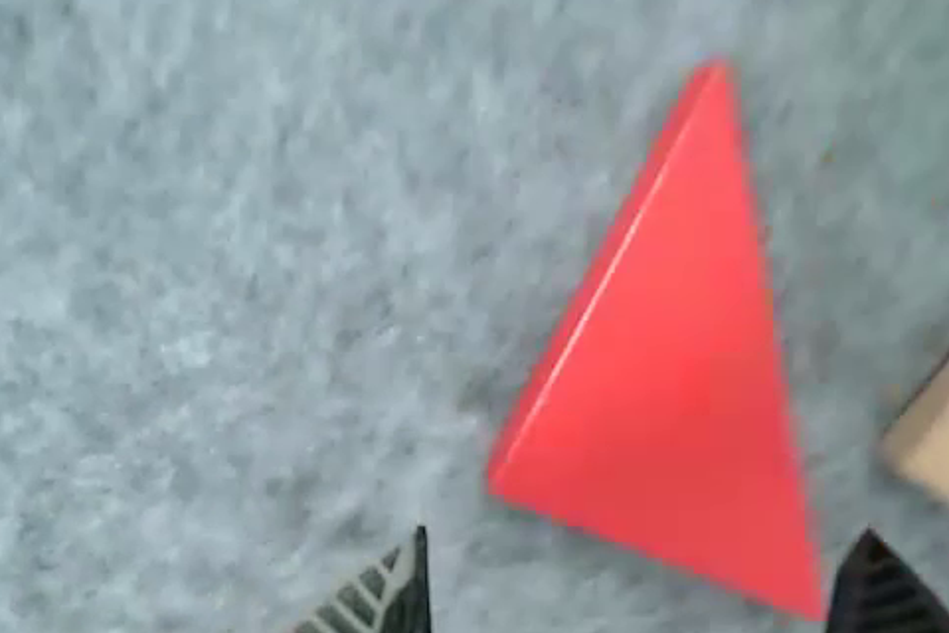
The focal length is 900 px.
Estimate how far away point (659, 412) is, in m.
0.155
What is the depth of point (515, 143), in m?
0.137
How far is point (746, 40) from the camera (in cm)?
13.6
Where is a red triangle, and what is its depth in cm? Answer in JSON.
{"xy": [669, 368], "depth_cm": 15.2}
